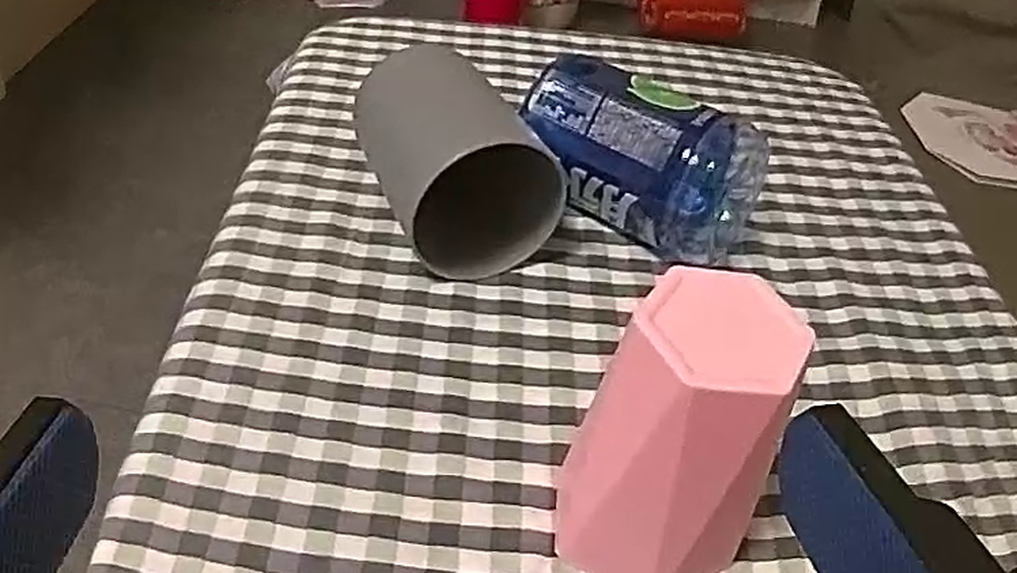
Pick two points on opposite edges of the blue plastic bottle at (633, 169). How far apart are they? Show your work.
Physical span ≈ 7.1 cm
Edge pixels: (608, 227), (669, 89)
Span in the image = sqrt((669 - 608)^2 + (227 - 89)^2) = 151 px
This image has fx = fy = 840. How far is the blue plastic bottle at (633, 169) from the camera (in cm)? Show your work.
Distance = focal length * physical span / span in the image = 840 * 7.1 / 151 = 39.5 cm
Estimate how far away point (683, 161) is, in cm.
35.3
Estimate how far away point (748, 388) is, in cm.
19.7
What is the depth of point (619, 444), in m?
0.223
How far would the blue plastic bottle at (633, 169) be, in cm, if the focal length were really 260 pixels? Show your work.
Distance = focal length * physical span / span in the image = 260 * 7.1 / 151 = 12.2 cm
